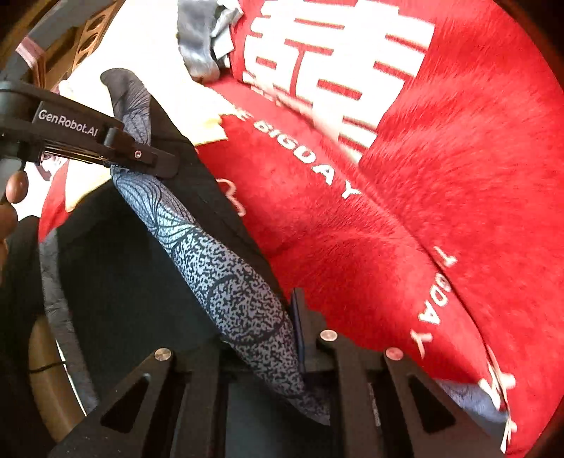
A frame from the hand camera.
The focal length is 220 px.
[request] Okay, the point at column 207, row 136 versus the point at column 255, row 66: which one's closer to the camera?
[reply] The closer one is the point at column 207, row 136.
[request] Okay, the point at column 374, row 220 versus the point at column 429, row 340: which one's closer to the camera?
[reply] The closer one is the point at column 429, row 340.
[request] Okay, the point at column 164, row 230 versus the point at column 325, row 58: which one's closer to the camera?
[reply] The closer one is the point at column 164, row 230.
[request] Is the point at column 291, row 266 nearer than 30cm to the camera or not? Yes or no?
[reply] Yes.
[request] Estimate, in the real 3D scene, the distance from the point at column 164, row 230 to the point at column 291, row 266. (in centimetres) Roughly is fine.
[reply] It's about 17cm.
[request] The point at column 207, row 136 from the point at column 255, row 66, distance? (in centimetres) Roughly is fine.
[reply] Looks like 23cm.
